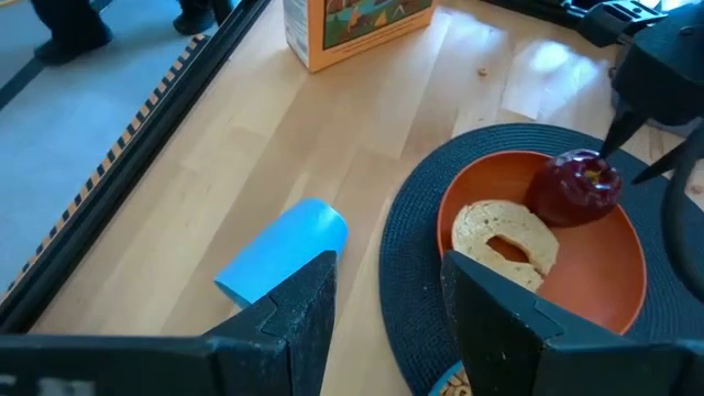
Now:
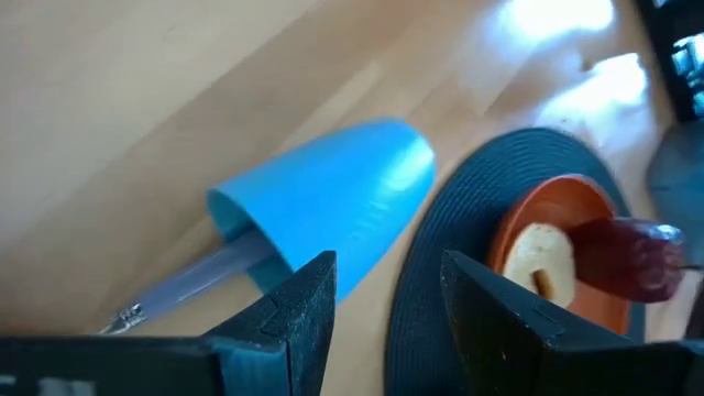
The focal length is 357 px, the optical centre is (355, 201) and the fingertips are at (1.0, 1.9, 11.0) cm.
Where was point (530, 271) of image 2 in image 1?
[484, 242]
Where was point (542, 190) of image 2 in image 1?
[460, 179]
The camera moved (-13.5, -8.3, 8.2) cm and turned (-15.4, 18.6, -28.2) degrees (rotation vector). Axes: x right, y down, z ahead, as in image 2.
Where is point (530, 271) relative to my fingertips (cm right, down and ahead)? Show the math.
Match in image 1: (484, 242)
Lens distortion: small
Corrected for the turn = (484, 242) rotated by (15.4, -18.6, 28.2) degrees = (357, 174)
Parallax in x = 357 - 530 = -173 px
Pixels from centre = 357 - 355 = 2 px
Depth = (focal length * move right - pixels from centre * move ahead) / parallax = (357 * (-13.5) - 2 * 8.2) / (-173) = (-4819.5 - 16.4) / (-173) = -4835.9 / (-173) = 28.0 cm
Right of the camera: about 13.9 cm
Down from the camera: about 5.5 cm
Offset = (right, down, depth) - fingertips = (13.9, 5.5, 28.0) - (1.0, 1.9, 11.0) = (12.9, 3.6, 17.0) cm
If I closed now, would that point be between the fingertips? no
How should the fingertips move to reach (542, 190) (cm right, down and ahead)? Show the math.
Match in image 1: (460, 179)
Lens distortion: small
Corrected for the turn = (460, 179) rotated by (15.4, -18.6, 28.2) degrees = (368, 110)
Parallax in x = 368 - 542 = -174 px
Pixels from centre = 368 - 355 = 13 px
Depth = (focal length * move right - pixels from centre * move ahead) / parallax = (357 * (-13.5) - 13 * 8.2) / (-174) = (-4819.5 - 106.6) / (-174) = -4926.1 / (-174) = 28.3 cm
Right of the camera: about 15.0 cm
Down from the camera: about -0.9 cm
Offset = (right, down, depth) - fingertips = (15.0, -0.9, 28.3) - (1.0, 1.9, 11.0) = (14.0, -2.8, 17.3) cm
If I closed now, would that point be between the fingertips? no
